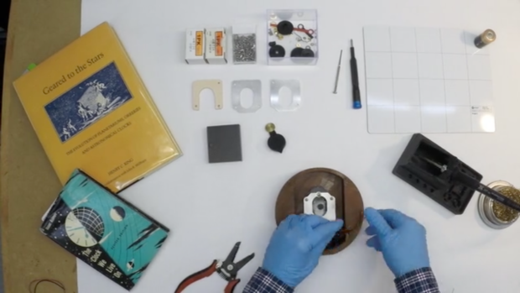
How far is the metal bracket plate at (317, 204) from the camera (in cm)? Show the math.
Edge pixels: (303, 206), (335, 206)
Real span ~ 7.6 cm
Span in pixels = 335 - 303 = 32 px
Focal length ~ 370 px
Distance = focal length * real span / span in pixels = 370 * 7.6 / 32 = 87.9 cm
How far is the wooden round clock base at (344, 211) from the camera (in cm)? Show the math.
Edge pixels: (275, 209), (363, 209)
Real span ~ 21.4 cm
Span in pixels = 363 - 275 = 88 px
Distance = focal length * real span / span in pixels = 370 * 21.4 / 88 = 90.0 cm
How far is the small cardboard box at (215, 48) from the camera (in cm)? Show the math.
Edge pixels: (215, 28), (216, 63)
Real span ~ 9.0 cm
Span in pixels = sqrt((216 - 215)**2 + (63 - 28)**2) = 35 px
Distance = focal length * real span / span in pixels = 370 * 9.0 / 35 = 95.1 cm
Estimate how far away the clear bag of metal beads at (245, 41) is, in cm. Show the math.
Edge pixels: (243, 24), (244, 63)
Real span ~ 10.1 cm
Span in pixels = sqrt((244 - 243)**2 + (63 - 24)**2) = 39 px
Distance = focal length * real span / span in pixels = 370 * 10.1 / 39 = 95.8 cm
